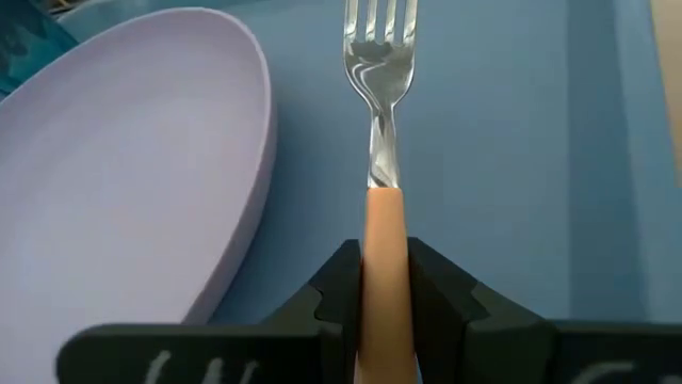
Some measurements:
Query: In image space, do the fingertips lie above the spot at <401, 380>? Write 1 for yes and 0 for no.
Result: 1.
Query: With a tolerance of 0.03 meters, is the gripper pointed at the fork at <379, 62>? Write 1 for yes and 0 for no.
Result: 0
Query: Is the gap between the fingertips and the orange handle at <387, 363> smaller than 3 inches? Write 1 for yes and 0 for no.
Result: 1
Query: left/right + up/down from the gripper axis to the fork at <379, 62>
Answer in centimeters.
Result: 0.2 centimeters right / 5.6 centimeters up.
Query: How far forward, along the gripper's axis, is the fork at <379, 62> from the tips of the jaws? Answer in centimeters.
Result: Approx. 2.6 centimeters.
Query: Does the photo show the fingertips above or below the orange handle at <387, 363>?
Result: Above.
